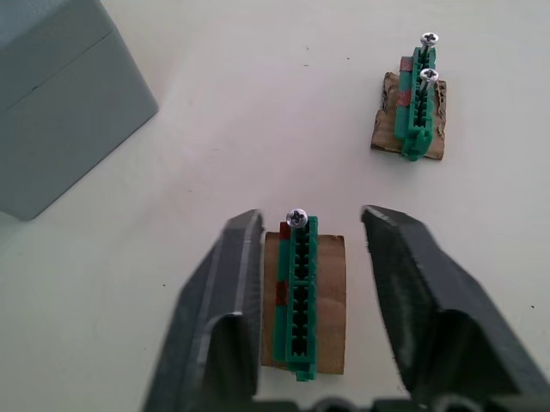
**Estimate the offset from the camera to the lid in centimeters, expressed along x forward, y left, z up.**
(9.7, 6.6, 4.9)

**so where's the small screw relative to the camera? x, y, z please, in centimeters, axes x forward, y left, z up.**
(10.5, -0.7, -0.5)

